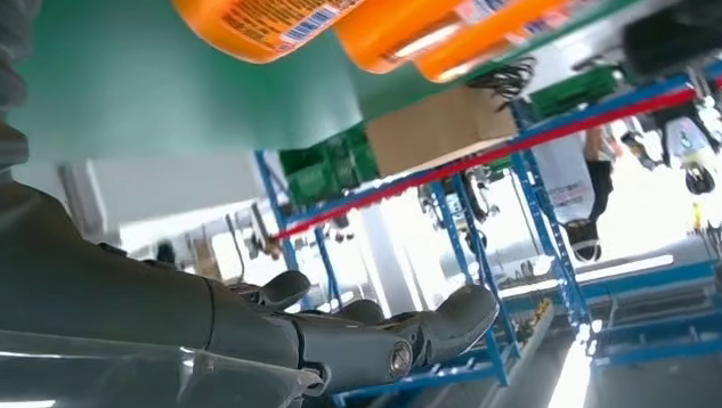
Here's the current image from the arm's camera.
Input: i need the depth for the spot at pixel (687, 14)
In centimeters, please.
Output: 70.5 centimeters
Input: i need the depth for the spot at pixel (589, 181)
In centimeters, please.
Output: 281.9 centimeters
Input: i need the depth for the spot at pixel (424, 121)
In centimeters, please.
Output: 85.9 centimeters
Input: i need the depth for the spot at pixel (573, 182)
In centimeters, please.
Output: 286.3 centimeters
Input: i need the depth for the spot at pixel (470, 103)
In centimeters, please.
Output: 82.1 centimeters
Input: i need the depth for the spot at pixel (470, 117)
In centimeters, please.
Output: 82.1 centimeters
